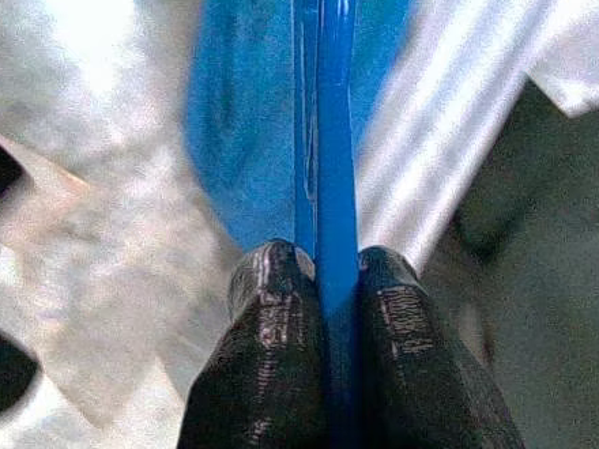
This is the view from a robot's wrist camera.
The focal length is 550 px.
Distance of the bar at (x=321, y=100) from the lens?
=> 9.9 centimetres.
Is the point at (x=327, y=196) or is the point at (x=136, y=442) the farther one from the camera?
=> The point at (x=136, y=442).
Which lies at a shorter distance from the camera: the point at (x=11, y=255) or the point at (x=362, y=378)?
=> The point at (x=362, y=378).
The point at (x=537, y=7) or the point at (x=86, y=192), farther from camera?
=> The point at (x=86, y=192).
